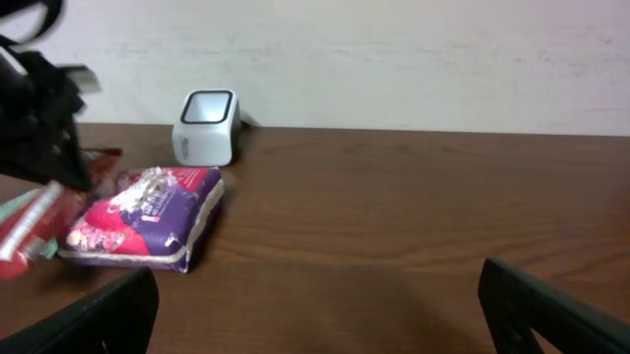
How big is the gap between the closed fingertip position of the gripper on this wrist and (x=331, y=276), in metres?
0.227

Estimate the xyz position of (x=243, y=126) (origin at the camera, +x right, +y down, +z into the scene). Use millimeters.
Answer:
(-133, -96, 620)

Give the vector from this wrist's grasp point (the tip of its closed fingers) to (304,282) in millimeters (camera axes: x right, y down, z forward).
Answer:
(-7, 68, 212)

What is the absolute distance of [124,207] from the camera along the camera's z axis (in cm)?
30.8

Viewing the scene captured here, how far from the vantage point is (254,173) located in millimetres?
477

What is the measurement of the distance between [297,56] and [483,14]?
0.961ft

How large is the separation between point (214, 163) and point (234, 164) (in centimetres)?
3.2

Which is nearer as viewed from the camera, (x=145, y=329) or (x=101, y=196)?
(x=145, y=329)

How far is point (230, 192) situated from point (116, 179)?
0.138 m

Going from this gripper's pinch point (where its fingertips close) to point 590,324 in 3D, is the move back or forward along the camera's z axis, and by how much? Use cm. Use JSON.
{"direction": "back", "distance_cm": 3.5}

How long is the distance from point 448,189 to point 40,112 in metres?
0.449

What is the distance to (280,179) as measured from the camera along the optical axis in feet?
1.517

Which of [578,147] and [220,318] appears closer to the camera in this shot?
[220,318]

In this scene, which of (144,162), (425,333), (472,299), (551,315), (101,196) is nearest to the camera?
(551,315)

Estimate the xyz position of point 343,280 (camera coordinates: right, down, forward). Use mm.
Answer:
(30, 101, 307)

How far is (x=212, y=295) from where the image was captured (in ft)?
0.968

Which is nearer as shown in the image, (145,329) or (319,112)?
(145,329)

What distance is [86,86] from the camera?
1.054ft

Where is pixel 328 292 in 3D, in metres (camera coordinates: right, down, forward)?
(0.015, 0.109, 0.296)

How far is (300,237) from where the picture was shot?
359 mm

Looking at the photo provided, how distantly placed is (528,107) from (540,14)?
5.81 inches

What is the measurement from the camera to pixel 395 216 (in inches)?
15.21

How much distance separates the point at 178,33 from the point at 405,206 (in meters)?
0.463

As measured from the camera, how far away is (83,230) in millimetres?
299

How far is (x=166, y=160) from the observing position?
1.693 ft

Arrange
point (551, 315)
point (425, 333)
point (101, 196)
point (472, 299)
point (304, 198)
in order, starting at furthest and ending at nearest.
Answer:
point (304, 198)
point (101, 196)
point (472, 299)
point (425, 333)
point (551, 315)

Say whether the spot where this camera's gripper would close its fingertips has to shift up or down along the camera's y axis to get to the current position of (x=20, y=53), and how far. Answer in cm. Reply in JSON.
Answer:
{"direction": "up", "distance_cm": 13.7}
